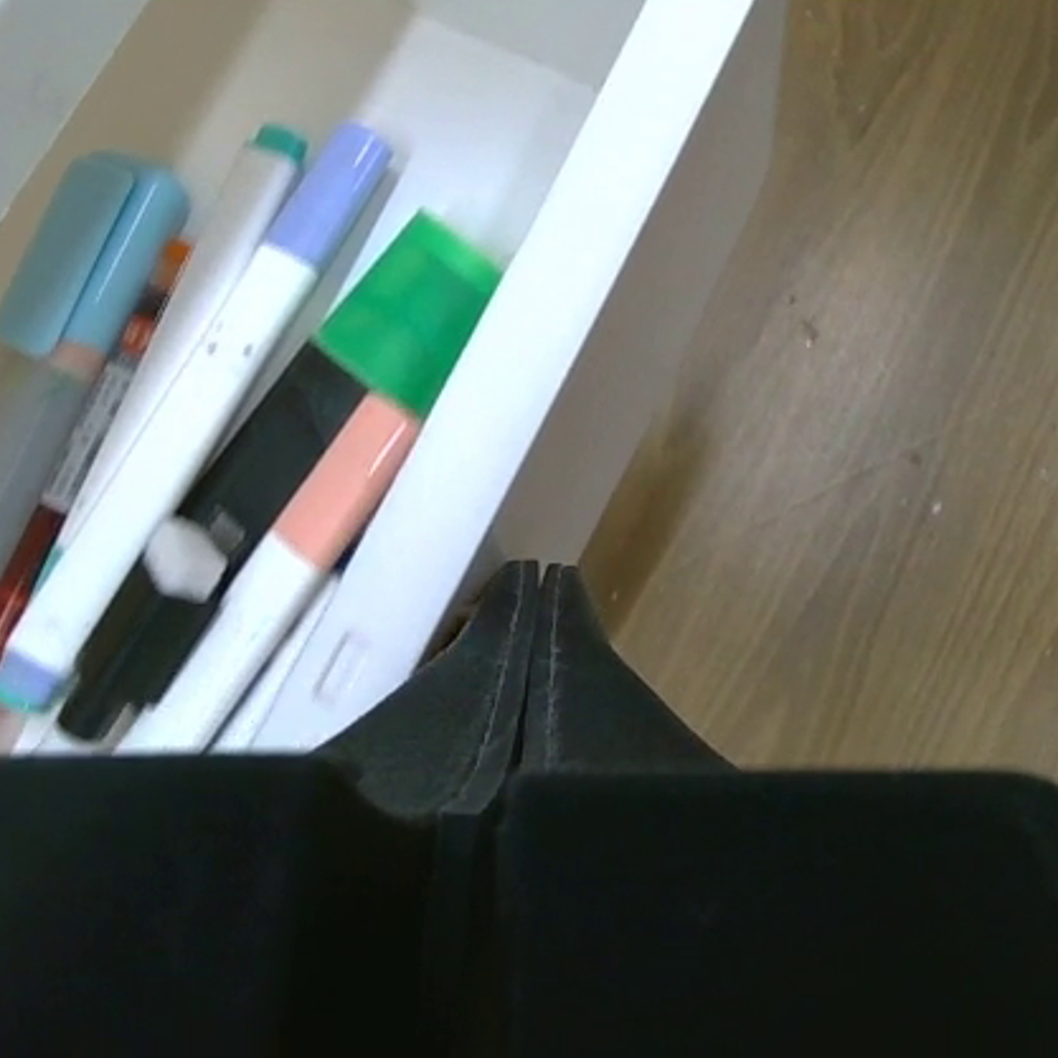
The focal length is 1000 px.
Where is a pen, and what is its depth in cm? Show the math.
Location: (168, 450)
Edges: (7, 705), (370, 129)
Span in pixels = √((370 − 7)² + (705 − 129)²) = 681 px
True span ≈ 12.8 cm
Distance = focal length × true span / span in pixels = 1000 × 12.8 / 681 = 18.8 cm
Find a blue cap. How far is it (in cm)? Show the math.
Location: (343, 176)
Edges: (292, 255), (374, 132)
Span in pixels = √((374 − 292)² + (255 − 132)²) = 148 px
True span ≈ 3.0 cm
Distance = focal length × true span / span in pixels = 1000 × 3.0 / 148 = 20.3 cm
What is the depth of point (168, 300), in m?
0.193
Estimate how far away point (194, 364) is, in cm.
18.7
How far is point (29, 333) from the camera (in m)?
0.189
